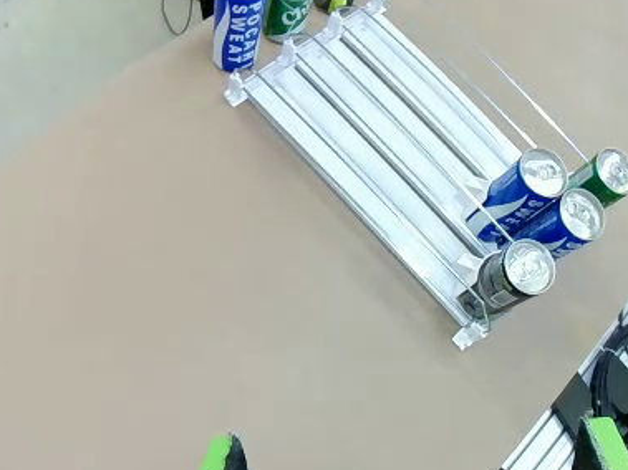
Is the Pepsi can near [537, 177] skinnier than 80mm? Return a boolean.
true
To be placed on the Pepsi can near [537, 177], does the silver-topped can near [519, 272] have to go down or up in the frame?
up
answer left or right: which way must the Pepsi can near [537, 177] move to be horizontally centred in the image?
left
